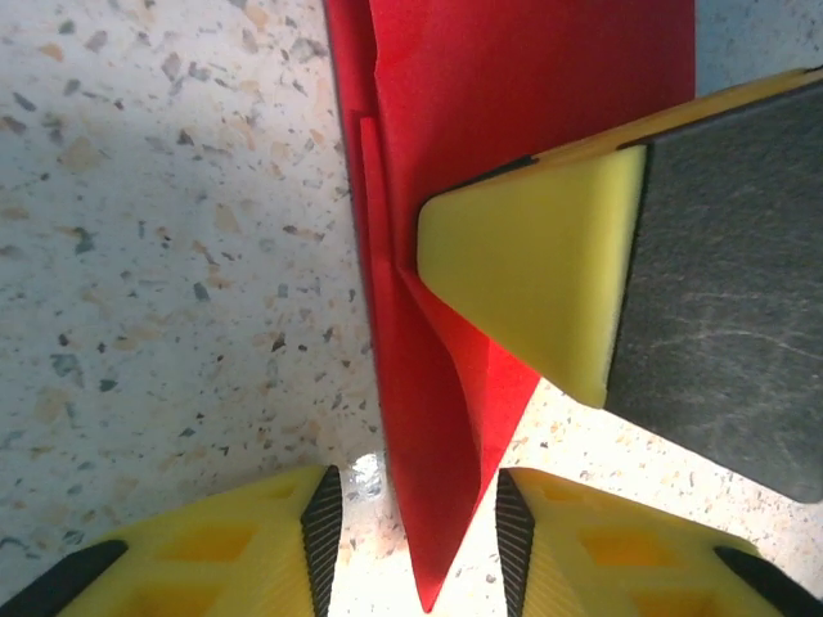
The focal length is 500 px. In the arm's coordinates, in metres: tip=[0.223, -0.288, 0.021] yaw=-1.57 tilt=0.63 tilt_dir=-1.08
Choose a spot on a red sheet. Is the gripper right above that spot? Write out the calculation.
Red sheet: pixel (455, 89)
Where the gripper would land: (394, 470)
Offset right in the image ≈ 0.013 m
Offset up in the image ≈ 0.074 m
Image right, in the arm's axes = (cos(yaw), sin(yaw)) = (cos(-1.57), sin(-1.57)) = (0.001, -1.000)
Image up, in the arm's axes = (-sin(yaw), cos(yaw)) = (1.000, 0.001)
Move = offset right × image right + offset up × image up = 0.013 × (0.001, -1.000) + 0.074 × (1.000, 0.001) = (0.074, -0.013) m
New position = tip + move = (0.223, -0.288) + (0.074, -0.013) = (0.297, -0.301) m
Distance to move = √(0.074² + (-0.013)²) = 0.075 m
Lined up (within 0.02 m)? 0.075 ≥ 0.02, so no
